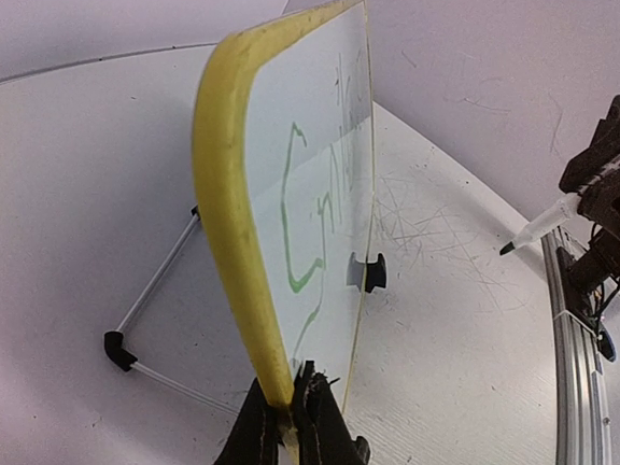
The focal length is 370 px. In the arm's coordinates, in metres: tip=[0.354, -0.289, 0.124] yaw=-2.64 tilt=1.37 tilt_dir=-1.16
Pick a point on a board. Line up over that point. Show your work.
Board: at (278, 178)
Going straight down, the gripper lands at: (293, 386)
Gap right in the image ~ -0.025 m
Gap up in the image ~ 0.016 m
Image right, in the arm's axes = (cos(yaw), sin(yaw)) = (cos(-2.64), sin(-2.64)) = (-0.877, -0.481)
Image up, in the arm's axes = (-sin(yaw), cos(yaw)) = (0.481, -0.877)
Move = gap right * image right + gap up * image up = -0.025 * (-0.877, -0.481) + 0.016 * (0.481, -0.877) = (0.030, -0.002) m
New position = tip + move = (0.354, -0.289) + (0.030, -0.002) = (0.384, -0.291) m
Distance to move = sqrt(0.030**2 + (-0.002)**2) = 0.030 m
Already lined up (within 0.02 m)? 0.030 >= 0.02, so no
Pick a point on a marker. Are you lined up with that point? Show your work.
Marker: at (563, 210)
Going straight down, the gripper lands at: (293, 386)
Gap right in the image ~ 0.097 m
Gap up in the image ~ 0.053 m
Image right, in the arm's axes = (cos(yaw), sin(yaw)) = (cos(-2.64), sin(-2.64)) = (-0.877, -0.481)
Image up, in the arm's axes = (-sin(yaw), cos(yaw)) = (0.481, -0.877)
Move = gap right * image right + gap up * image up = 0.097 * (-0.877, -0.481) + 0.053 * (0.481, -0.877) = (-0.060, -0.093) m
New position = tip + move = (0.354, -0.289) + (-0.060, -0.093) = (0.294, -0.382) m
Distance to move = sqrt((-0.060)**2 + (-0.093)**2) = 0.111 m
Lined up (within 0.02 m)? 0.111 >= 0.02, so no
